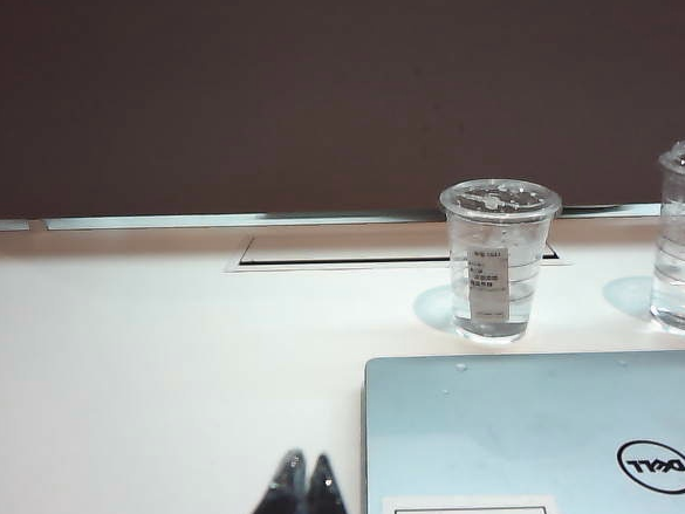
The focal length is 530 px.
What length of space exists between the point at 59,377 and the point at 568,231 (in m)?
0.599

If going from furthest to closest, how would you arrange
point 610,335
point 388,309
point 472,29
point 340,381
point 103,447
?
point 472,29 → point 388,309 → point 610,335 → point 340,381 → point 103,447

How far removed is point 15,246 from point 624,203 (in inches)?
32.56

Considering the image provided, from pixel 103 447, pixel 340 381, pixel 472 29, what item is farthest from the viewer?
pixel 472 29

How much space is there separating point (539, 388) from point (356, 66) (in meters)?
0.455

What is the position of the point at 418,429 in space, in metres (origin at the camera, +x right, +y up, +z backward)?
(0.048, -0.108, -0.333)

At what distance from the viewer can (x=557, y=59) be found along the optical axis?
0.643m

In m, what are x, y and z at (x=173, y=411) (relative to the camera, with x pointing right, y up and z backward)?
(-0.123, -0.113, -0.393)

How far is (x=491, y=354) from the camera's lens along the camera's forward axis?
0.439m

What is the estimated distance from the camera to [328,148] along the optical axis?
70.5 centimetres

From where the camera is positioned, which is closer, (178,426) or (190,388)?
(178,426)

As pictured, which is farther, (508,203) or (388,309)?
(388,309)

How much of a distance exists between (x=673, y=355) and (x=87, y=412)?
0.436m

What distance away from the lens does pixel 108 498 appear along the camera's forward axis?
32.2 cm

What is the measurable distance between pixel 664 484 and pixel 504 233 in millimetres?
192

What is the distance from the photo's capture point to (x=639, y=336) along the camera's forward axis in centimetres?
45.3

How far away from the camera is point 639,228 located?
2.250ft

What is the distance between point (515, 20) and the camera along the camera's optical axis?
2.054ft

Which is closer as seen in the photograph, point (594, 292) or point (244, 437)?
point (244, 437)

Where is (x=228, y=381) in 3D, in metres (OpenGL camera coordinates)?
(-0.090, -0.098, -0.424)

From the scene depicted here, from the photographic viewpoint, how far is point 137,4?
0.637 m

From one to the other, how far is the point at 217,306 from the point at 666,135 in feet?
1.968

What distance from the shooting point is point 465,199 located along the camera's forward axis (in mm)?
433
